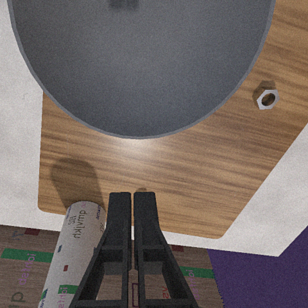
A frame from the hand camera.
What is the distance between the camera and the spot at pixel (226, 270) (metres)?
2.100 metres
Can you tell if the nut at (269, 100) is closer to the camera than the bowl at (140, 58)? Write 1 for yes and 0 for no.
0
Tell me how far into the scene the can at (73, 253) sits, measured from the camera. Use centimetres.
22.4 centimetres
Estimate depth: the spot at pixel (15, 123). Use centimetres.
22.6 centimetres
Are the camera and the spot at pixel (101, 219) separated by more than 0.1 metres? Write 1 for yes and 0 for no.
1
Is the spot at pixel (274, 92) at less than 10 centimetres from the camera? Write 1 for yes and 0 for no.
0
